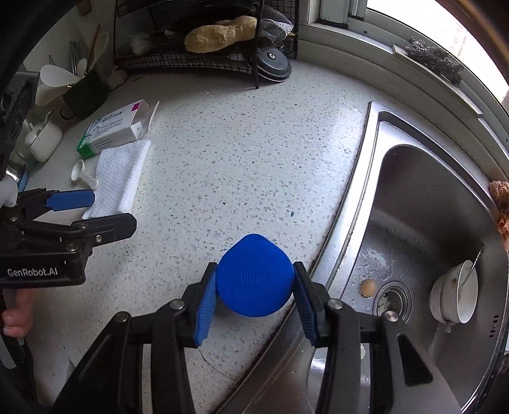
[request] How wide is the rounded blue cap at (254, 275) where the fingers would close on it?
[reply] I'd say 42 mm.
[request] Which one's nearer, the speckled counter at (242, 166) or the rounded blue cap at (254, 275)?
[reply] The rounded blue cap, it seems.
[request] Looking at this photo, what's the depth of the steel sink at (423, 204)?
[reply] It's 250 mm away.
